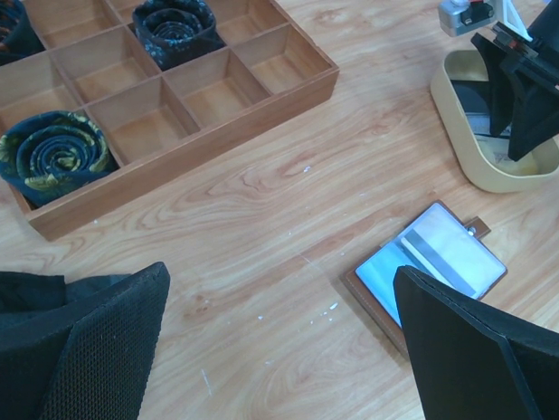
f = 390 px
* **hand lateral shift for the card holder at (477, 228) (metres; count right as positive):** +0.202
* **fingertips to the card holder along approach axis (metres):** 0.179
